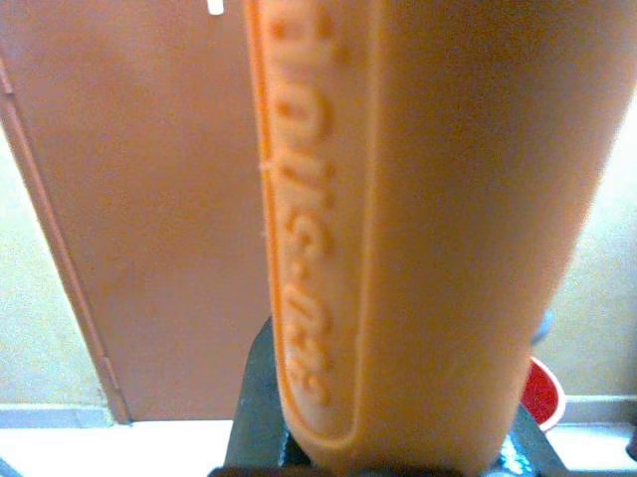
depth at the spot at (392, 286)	5 cm
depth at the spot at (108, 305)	93 cm
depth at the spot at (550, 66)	4 cm
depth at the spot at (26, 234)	89 cm
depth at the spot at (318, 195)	5 cm
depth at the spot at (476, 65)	4 cm
